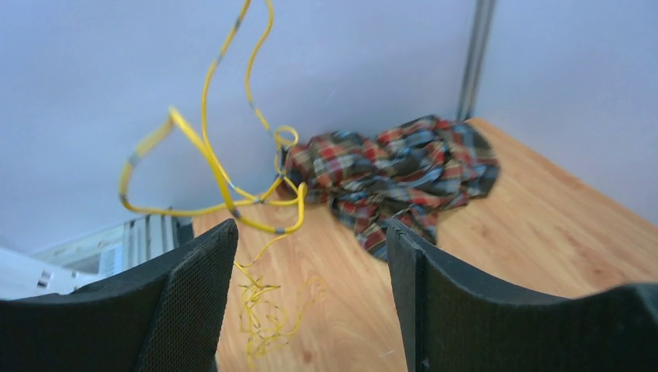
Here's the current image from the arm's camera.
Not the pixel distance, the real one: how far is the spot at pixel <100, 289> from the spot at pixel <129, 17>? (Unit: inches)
21.0 in
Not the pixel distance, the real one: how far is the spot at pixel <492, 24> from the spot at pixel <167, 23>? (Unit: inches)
24.6 in
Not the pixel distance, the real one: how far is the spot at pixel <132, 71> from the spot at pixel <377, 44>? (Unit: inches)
17.1 in
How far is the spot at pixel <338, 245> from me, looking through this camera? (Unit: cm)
57.3 cm
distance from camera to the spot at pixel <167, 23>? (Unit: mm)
496 mm
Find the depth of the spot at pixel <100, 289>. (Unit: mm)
72 mm
